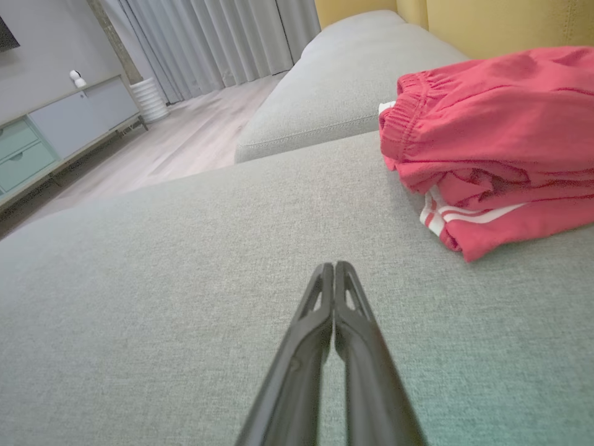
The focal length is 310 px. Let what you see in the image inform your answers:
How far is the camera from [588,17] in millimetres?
377

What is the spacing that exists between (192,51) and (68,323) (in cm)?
413.9

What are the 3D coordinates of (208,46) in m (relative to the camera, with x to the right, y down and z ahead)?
(-0.981, -1.976, 3.671)

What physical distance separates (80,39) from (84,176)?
1.556 m

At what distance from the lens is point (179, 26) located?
358.9cm

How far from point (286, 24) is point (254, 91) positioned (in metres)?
0.933

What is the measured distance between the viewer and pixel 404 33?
3.448ft

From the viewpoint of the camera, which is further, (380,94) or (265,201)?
(380,94)

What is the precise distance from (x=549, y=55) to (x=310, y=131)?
17.23 inches

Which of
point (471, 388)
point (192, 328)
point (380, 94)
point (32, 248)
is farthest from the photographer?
point (380, 94)

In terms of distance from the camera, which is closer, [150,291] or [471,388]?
[471,388]

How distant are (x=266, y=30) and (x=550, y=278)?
398.2 centimetres

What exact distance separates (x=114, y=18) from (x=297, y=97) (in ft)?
12.015

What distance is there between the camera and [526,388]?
114 millimetres

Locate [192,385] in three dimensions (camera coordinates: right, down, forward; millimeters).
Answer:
(-59, 92, 171)

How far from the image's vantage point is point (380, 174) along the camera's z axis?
0.903 ft

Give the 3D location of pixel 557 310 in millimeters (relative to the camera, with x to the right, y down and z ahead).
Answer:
(129, 43, 133)

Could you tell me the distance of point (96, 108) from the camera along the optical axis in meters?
2.597

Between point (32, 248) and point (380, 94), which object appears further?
point (380, 94)

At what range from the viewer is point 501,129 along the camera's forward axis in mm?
156

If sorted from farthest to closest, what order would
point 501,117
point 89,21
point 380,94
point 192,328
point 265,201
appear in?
point 89,21
point 380,94
point 265,201
point 192,328
point 501,117

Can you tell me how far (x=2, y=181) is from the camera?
1.890m

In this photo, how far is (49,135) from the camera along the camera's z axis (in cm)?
220.3
